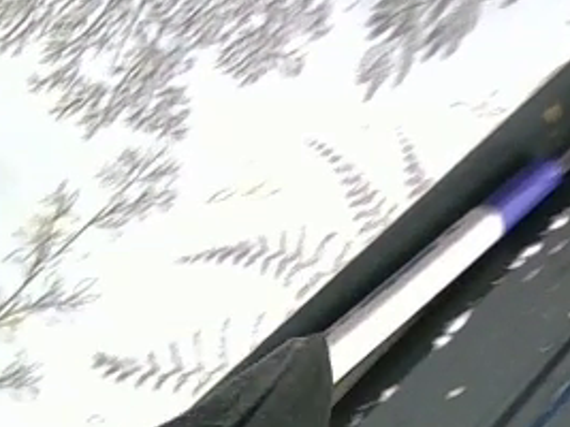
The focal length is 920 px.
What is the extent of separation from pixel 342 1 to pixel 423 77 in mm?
33

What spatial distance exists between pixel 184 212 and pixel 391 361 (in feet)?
0.288

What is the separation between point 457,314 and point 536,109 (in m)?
0.073

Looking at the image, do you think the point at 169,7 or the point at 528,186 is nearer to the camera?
the point at 169,7

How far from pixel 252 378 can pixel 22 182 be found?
0.315ft

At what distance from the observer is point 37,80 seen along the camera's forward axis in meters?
0.201

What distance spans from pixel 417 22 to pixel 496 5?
0.094 ft

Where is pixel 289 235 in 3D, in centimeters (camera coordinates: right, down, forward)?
(0.2, 0.6, 23.9)

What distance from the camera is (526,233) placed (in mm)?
290

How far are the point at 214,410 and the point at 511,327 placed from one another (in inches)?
7.70

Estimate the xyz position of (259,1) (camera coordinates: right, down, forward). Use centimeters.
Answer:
(-0.5, -4.9, 22.0)

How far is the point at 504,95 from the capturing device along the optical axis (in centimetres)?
26.6

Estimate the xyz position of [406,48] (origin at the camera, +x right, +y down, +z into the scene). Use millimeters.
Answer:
(33, -44, 244)

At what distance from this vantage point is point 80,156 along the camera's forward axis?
0.685 ft

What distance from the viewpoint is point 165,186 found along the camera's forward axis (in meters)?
0.220

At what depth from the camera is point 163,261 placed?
0.735ft

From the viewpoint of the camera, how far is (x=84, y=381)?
0.221 m

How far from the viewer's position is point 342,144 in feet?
0.792

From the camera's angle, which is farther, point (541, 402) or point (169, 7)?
point (541, 402)

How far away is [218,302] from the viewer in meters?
0.234
